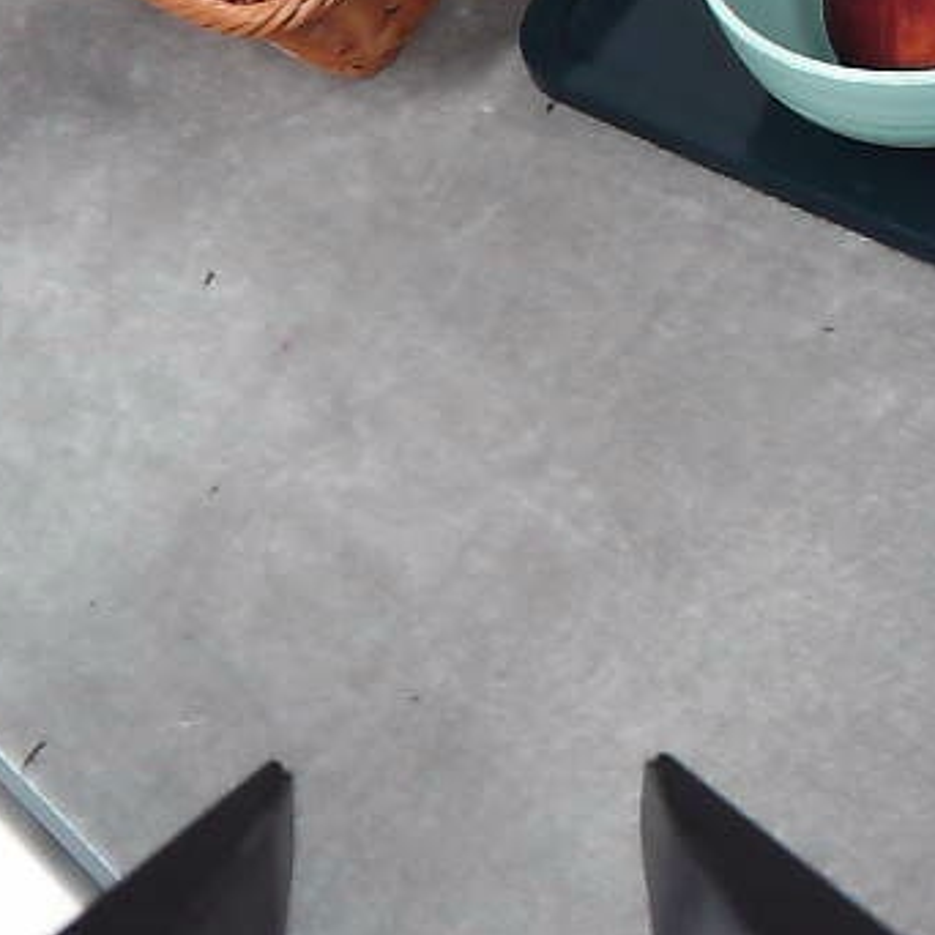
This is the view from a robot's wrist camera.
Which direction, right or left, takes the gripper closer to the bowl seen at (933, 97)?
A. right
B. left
A.
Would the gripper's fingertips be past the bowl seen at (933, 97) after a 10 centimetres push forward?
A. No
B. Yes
A.
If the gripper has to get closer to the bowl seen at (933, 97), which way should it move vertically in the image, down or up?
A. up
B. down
A.
